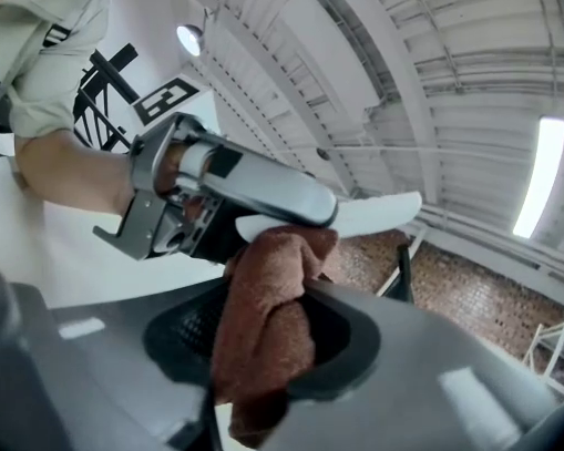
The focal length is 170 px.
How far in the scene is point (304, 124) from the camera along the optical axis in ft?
8.849

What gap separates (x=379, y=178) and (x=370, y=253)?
125.5 cm

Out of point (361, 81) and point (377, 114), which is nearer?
point (361, 81)

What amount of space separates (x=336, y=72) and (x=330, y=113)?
107.0 centimetres

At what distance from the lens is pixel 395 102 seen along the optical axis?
1.450 m

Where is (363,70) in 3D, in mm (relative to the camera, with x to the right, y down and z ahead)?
(863, -1467, 1144)

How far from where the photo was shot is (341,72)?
1313 mm

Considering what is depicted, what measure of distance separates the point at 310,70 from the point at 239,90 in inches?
111.97

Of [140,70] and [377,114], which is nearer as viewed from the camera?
[377,114]

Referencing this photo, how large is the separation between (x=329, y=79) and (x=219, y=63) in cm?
346.5

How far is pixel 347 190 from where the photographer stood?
3610mm

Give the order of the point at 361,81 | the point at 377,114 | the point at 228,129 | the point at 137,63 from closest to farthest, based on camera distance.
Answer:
the point at 361,81, the point at 377,114, the point at 137,63, the point at 228,129

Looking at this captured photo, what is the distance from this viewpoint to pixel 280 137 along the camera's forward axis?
174.98 inches

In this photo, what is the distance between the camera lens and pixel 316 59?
133.1 centimetres

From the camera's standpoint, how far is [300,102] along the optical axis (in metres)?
2.469

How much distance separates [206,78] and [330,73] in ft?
15.749

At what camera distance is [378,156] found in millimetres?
2117

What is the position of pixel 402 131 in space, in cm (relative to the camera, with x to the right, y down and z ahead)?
(159.8, -113.6, 171.4)

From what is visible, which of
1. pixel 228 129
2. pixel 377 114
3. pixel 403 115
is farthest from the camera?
pixel 228 129

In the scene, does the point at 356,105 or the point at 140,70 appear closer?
the point at 356,105

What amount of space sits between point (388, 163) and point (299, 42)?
210.2 cm

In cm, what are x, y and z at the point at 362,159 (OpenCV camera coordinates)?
(151.4, -117.1, 278.9)

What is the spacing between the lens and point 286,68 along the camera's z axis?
2.009 meters
